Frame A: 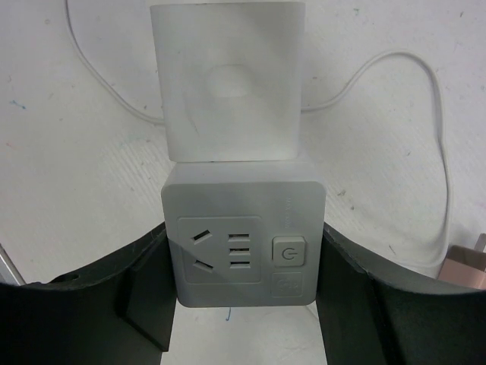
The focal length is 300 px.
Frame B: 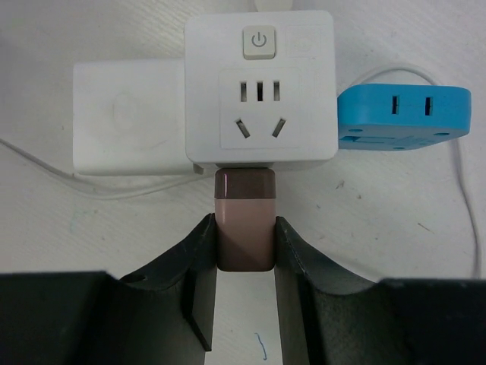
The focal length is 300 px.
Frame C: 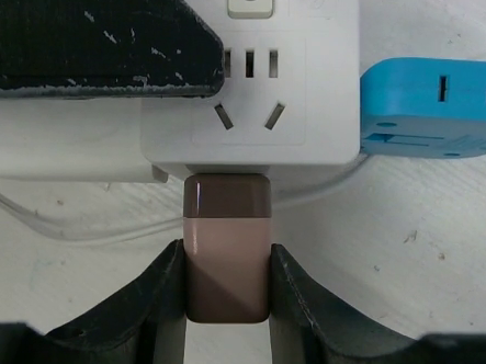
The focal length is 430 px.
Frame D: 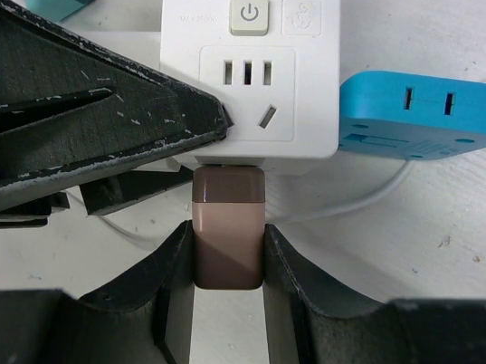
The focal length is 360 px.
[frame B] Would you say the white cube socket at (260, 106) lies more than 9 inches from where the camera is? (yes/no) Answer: No.
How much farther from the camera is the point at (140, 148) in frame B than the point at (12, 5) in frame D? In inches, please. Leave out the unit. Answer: 1.3
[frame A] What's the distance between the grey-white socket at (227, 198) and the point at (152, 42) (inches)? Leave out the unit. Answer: 8.7
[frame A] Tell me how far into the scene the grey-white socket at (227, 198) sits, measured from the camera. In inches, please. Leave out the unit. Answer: 4.1
